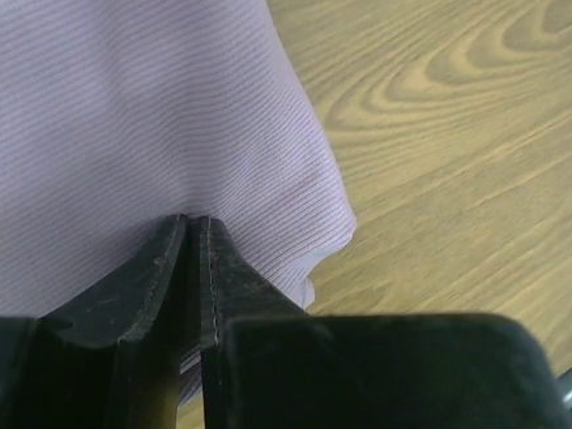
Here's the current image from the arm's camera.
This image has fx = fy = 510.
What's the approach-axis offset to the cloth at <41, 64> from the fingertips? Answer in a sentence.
Along the tool axis, the cloth at <41, 64> sits beyond the tool tip by 0.8 in.
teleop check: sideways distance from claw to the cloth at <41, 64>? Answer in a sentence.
The left-right offset of the cloth at <41, 64> with respect to the end effector is 1.5 in to the left.
